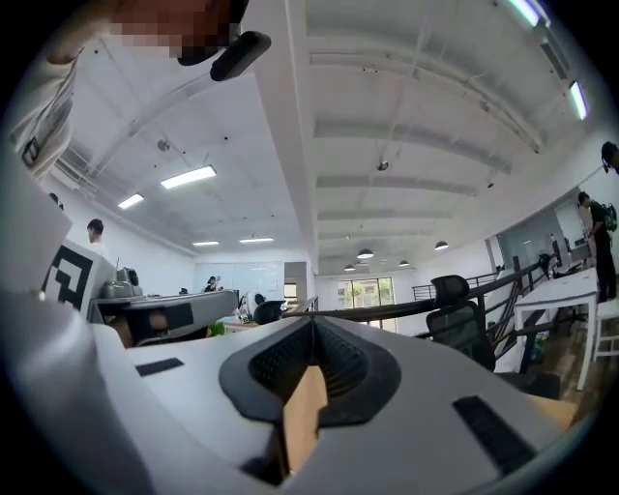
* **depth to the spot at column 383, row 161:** 1.93 m
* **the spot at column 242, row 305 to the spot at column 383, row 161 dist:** 3.02 m
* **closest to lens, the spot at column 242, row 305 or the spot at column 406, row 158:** The spot at column 242, row 305
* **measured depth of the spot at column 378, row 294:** 6.61 m
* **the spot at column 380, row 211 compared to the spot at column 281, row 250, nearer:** The spot at column 380, row 211
